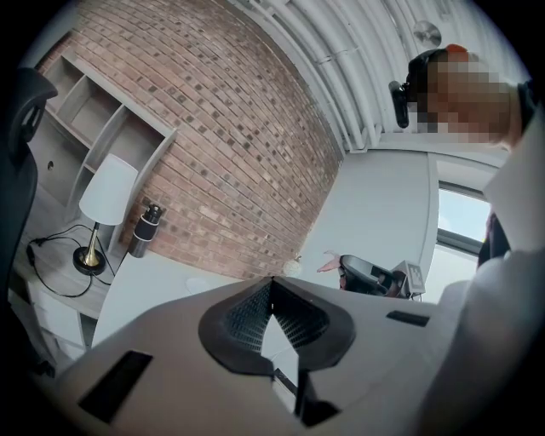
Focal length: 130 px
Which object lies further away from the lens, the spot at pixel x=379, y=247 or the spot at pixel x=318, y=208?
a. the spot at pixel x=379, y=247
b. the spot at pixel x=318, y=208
b. the spot at pixel x=318, y=208

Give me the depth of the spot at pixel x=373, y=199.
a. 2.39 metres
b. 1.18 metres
b. 1.18 metres

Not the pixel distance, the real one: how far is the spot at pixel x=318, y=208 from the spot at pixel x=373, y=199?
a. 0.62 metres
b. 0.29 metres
a. 0.62 metres

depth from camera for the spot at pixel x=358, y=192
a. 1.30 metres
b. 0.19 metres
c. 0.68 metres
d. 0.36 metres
a. 1.30 metres

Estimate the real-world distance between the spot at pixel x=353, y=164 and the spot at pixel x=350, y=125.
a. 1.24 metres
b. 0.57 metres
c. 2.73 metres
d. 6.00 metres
b. 0.57 metres

